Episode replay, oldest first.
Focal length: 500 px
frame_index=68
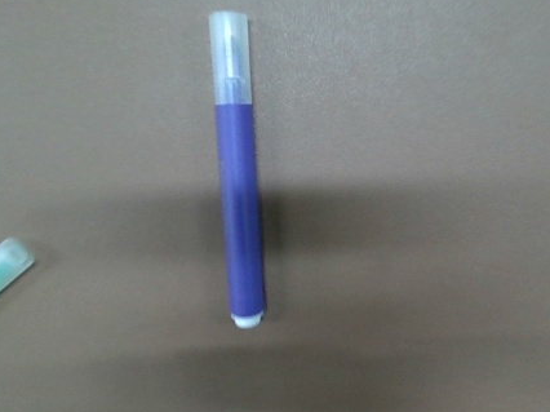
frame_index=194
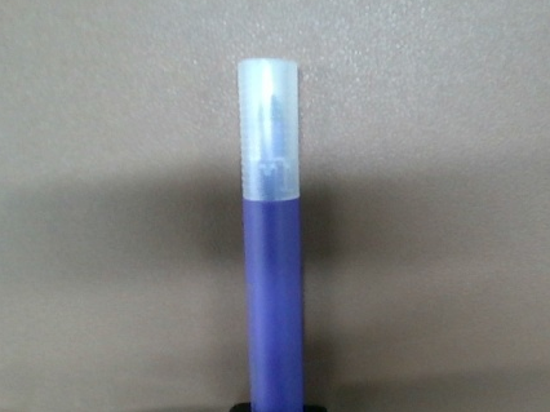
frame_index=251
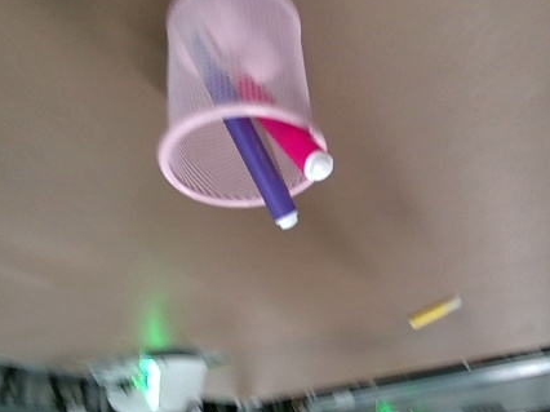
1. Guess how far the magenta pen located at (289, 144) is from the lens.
256 millimeters.
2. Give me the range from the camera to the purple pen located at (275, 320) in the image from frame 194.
131 millimeters.
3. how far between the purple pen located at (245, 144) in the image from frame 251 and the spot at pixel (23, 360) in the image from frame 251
884 millimeters.
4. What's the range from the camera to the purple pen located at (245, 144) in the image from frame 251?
262 millimeters.
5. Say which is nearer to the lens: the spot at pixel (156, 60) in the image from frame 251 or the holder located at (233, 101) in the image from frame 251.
The holder located at (233, 101) in the image from frame 251.
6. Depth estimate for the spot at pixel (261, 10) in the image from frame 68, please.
209 millimeters.
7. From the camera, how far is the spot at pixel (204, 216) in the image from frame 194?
143 millimeters.
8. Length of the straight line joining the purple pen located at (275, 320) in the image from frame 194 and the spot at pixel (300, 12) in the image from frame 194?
80 millimeters.
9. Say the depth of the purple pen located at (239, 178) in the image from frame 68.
214 millimeters.
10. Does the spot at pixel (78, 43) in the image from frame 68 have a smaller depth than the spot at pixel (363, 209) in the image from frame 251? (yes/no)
Yes.
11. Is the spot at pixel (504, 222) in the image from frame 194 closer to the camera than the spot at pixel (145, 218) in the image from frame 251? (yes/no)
Yes.
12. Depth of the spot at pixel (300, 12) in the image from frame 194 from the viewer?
132 millimeters.
